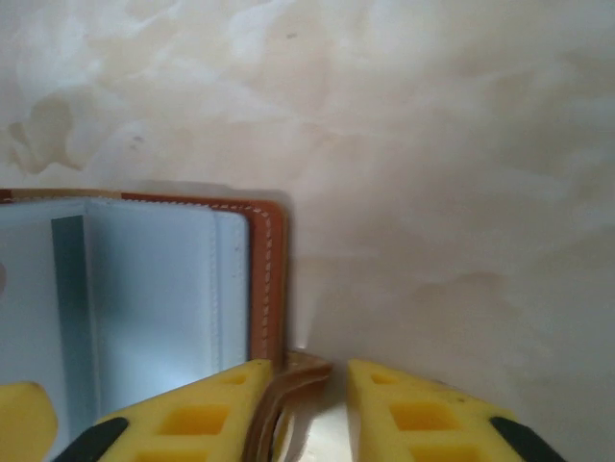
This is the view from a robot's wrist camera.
lens-to-pale credit card seen at (x=163, y=289) distance: 4 inches
est. distance the pale credit card seen at (x=163, y=289) to pixel (x=432, y=138): 3 inches
camera depth of pixel (x=200, y=327): 4 inches
